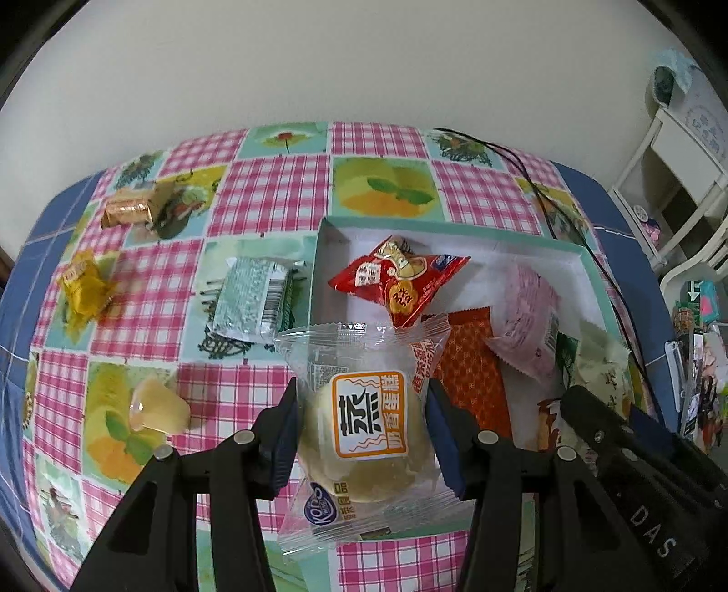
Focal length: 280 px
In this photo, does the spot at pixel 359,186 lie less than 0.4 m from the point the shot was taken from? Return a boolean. true
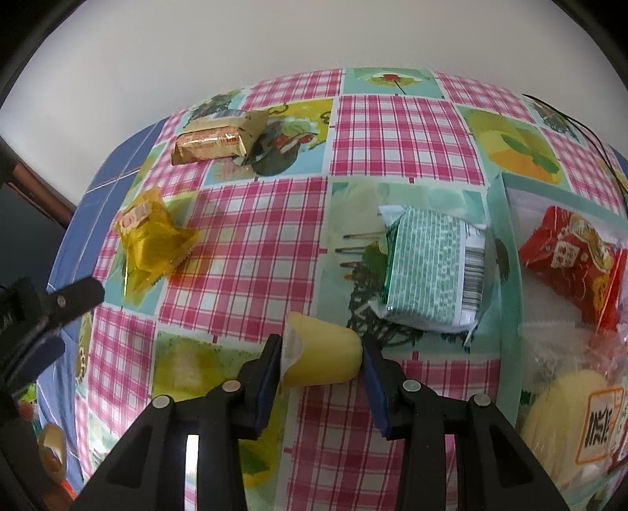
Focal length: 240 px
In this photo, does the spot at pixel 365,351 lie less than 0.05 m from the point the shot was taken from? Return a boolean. false
